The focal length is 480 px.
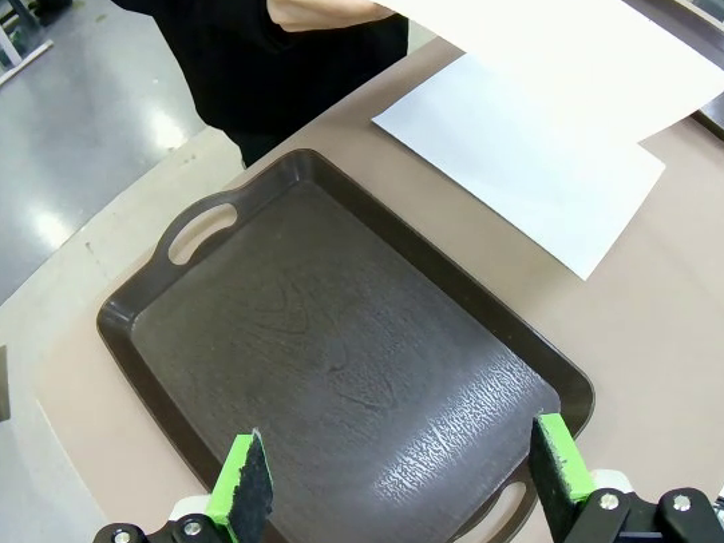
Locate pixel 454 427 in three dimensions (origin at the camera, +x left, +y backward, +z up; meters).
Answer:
(-0.073, -0.363, -0.123)

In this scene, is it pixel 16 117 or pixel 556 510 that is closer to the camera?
pixel 556 510

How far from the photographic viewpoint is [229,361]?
1.317 feet

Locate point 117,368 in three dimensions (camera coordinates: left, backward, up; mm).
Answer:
(232, -410, -88)

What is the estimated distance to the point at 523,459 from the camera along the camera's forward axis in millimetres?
345

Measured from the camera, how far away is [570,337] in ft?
1.30

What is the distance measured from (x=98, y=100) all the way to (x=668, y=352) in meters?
2.36

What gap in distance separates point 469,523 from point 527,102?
0.46 m

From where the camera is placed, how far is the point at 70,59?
2.17 m

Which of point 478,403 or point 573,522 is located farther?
point 478,403

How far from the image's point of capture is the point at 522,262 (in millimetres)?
435

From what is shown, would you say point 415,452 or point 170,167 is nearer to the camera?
point 415,452

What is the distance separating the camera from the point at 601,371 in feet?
1.25

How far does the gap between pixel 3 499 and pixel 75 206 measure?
113.2 cm

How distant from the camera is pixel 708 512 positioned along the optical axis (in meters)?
0.07

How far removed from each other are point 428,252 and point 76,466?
384 millimetres

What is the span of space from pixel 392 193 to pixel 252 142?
38.4 centimetres

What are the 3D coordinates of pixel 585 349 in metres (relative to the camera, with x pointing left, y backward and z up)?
(-0.198, -0.392, -0.068)

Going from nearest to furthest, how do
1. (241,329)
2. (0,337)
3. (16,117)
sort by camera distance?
1. (241,329)
2. (0,337)
3. (16,117)

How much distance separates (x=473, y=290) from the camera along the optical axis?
0.41 m

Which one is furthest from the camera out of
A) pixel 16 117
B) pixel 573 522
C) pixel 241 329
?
pixel 16 117

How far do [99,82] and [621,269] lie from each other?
241.1cm

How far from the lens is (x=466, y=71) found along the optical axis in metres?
0.56
